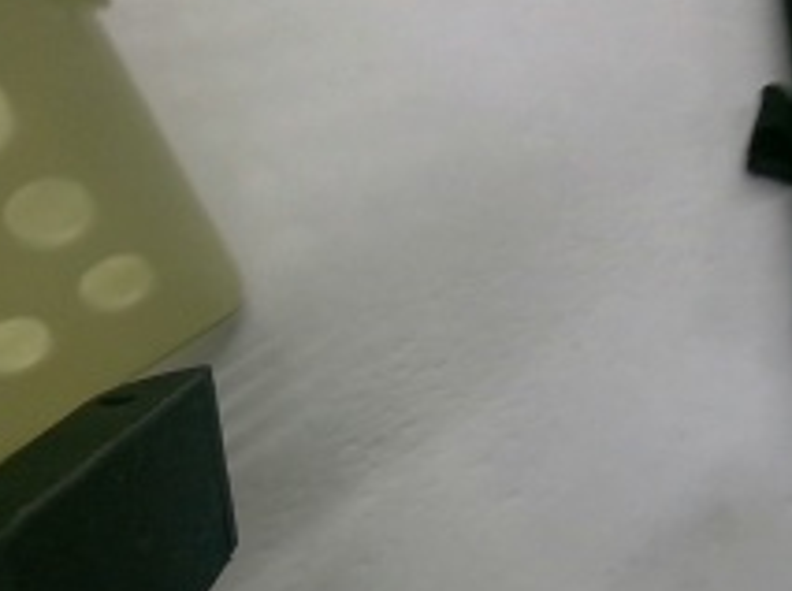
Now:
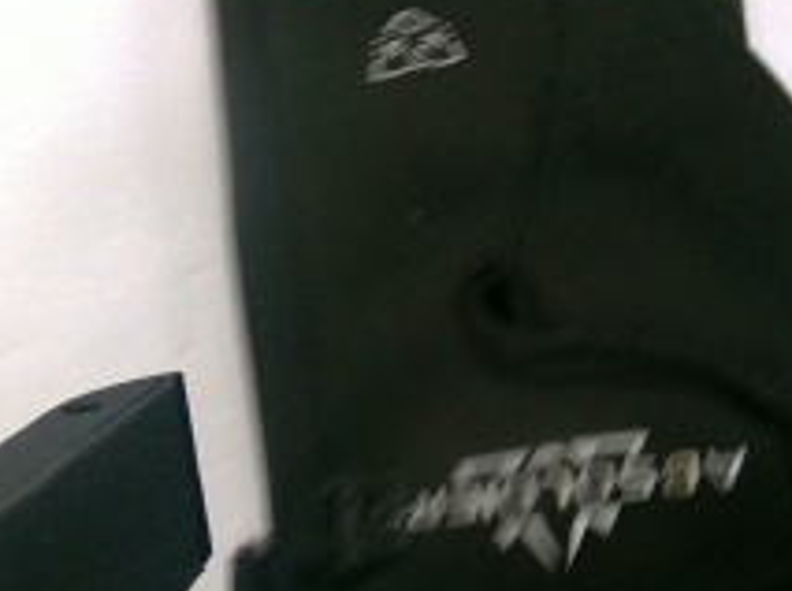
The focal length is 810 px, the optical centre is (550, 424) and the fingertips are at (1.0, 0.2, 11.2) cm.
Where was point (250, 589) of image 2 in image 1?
[774, 137]
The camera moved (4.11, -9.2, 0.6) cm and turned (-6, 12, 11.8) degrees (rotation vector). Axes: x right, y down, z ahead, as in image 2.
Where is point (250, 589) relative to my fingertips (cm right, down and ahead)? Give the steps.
Match in image 1: (774, 137)
Lens distortion: small
Corrected for the turn = (774, 137) rotated by (6, -12, -11.8) degrees = (534, 24)
Parallax in y = 24 - 589 = -565 px
Pixels from centre = 24 - 424 = -400 px
Depth = (focal length · move down - pixels from centre · move ahead) / parallax = (810 · (-9.2) - (-400) · 0.6) / (-565) = (-7452 - (-240)) / (-565) = -7212 / (-565) = 12.8 cm
Right of the camera = (x - centre x) · depth / focal length = (250 - 550) · 12.8 / 810 = -4.7 cm
Down from the camera = (y - centre y) · depth / focal length = (589 - 424) · 12.8 / 810 = 2.6 cm
From the fingertips = (right, down, depth) - fingertips = (-4.7, 2.6, 12.8) - (1.0, 0.2, 11.2) = (-5.7, 2.4, 1.6) cm
If I closed now, would that point be between the fingertips? no
